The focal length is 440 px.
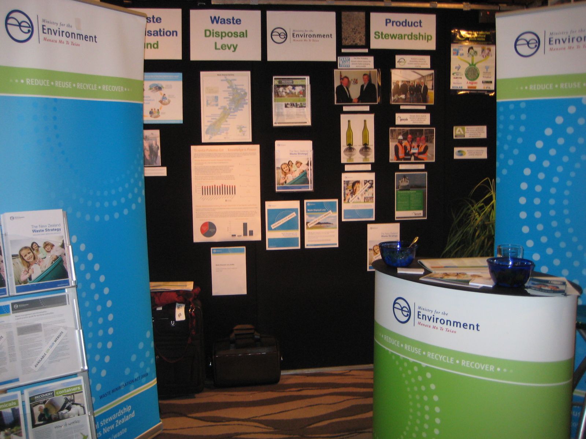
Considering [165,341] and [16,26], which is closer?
[16,26]

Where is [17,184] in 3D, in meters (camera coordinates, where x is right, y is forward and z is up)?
(-1.14, 1.80, 0.14)

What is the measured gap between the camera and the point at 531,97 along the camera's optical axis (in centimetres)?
222

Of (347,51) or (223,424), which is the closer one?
(223,424)

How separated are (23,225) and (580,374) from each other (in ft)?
8.38

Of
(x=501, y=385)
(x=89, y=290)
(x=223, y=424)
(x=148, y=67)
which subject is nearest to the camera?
(x=501, y=385)

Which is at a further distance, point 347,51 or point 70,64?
point 347,51

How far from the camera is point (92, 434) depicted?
1891 millimetres

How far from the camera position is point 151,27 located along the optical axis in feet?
10.3

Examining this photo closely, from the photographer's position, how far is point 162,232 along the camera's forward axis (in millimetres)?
3297

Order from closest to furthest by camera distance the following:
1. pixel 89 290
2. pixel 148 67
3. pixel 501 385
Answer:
1. pixel 501 385
2. pixel 89 290
3. pixel 148 67

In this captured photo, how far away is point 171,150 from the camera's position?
325 centimetres

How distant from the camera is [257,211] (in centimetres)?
334

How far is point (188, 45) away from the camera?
3188mm

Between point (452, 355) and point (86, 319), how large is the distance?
5.33 ft

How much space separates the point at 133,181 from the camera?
2264 mm

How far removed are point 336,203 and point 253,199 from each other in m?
0.64

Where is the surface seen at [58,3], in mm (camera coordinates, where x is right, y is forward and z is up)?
(-1012, 1886, 933)

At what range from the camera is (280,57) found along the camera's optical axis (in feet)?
10.7

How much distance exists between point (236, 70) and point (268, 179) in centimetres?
84

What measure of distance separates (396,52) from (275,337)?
2388 millimetres

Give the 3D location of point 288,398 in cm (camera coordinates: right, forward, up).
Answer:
(-3, 303, -124)

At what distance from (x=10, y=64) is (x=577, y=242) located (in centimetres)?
271
